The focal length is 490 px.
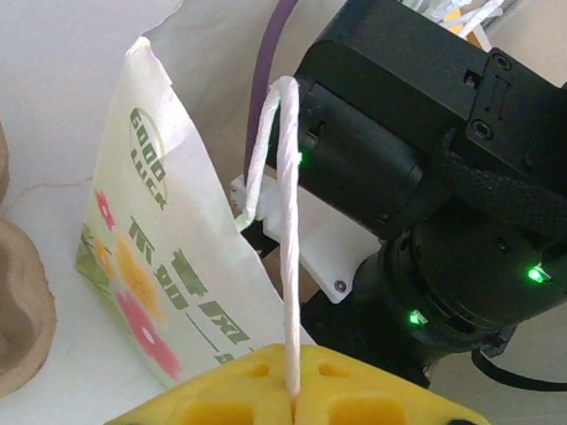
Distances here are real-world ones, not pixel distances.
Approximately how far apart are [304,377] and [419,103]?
0.092 meters

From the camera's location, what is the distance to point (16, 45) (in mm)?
421

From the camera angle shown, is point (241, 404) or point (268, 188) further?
point (268, 188)

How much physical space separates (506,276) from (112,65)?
41.2 cm

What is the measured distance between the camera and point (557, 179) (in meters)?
0.138

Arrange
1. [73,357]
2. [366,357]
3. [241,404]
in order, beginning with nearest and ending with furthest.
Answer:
[241,404], [366,357], [73,357]

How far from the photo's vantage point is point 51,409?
32.9 cm

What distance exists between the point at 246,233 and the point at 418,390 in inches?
7.42

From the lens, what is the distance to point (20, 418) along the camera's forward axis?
319mm

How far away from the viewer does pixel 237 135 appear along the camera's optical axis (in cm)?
32.2

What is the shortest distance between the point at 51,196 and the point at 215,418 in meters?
0.357

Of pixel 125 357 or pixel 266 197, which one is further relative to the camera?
pixel 125 357

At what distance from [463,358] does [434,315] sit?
0.110 meters

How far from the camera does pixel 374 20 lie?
145 millimetres

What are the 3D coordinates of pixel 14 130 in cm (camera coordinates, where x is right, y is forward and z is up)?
(-21.8, 39.1, 6.6)

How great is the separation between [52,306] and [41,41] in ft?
0.889

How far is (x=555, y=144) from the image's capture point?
146mm

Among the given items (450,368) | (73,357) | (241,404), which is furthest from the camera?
(73,357)

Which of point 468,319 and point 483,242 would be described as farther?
point 468,319

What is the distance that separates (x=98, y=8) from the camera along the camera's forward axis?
476mm

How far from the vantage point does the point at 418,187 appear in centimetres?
15.7

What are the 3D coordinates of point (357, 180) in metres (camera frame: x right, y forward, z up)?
(0.024, 0.159, 0.011)

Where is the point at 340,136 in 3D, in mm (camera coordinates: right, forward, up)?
(18, 154, 24)
